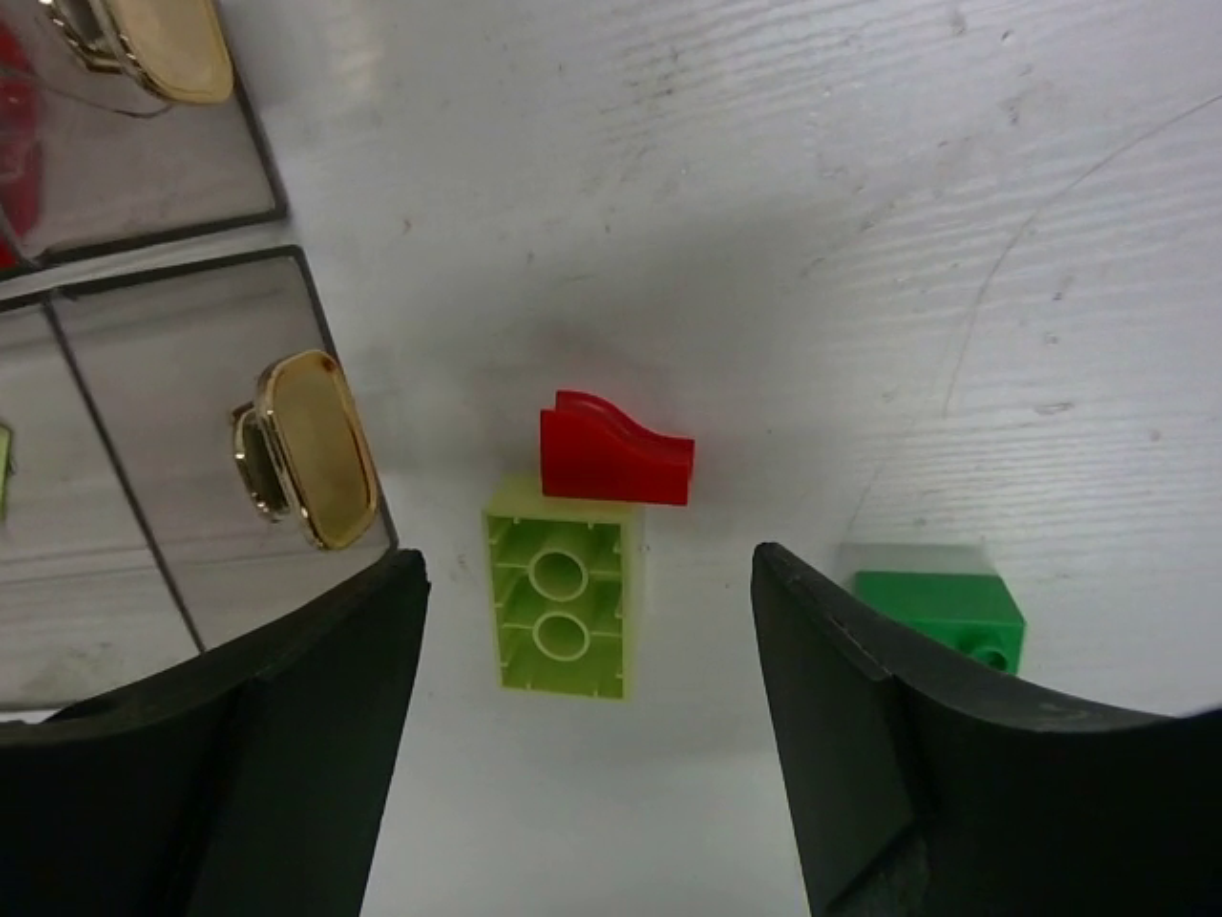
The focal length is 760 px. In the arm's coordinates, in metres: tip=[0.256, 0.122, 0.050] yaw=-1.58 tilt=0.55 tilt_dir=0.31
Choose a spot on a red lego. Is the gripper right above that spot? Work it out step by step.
Red lego: pixel (596, 453)
Spot straight below the gripper: (601, 534)
Gap right in the image ≈ -0.001 m
Gap up in the image ≈ 0.017 m
Image right, in the arm's axes = (cos(yaw), sin(yaw)) = (cos(-1.58), sin(-1.58)) = (-0.009, -1.000)
Image up, in the arm's axes = (-sin(yaw), cos(yaw)) = (1.000, -0.009)
Move = gap right × image right + gap up × image up = -0.001 × (-0.009, -1.000) + 0.017 × (1.000, -0.009) = (0.017, 0.001) m
Target = tip + move = (0.256, 0.122) + (0.017, 0.001) = (0.273, 0.123) m
Length of the move = √(0.017² + 0.001²) = 0.017 m
Lined up (within 0.02 m)? 0.017 < 0.02, so yes
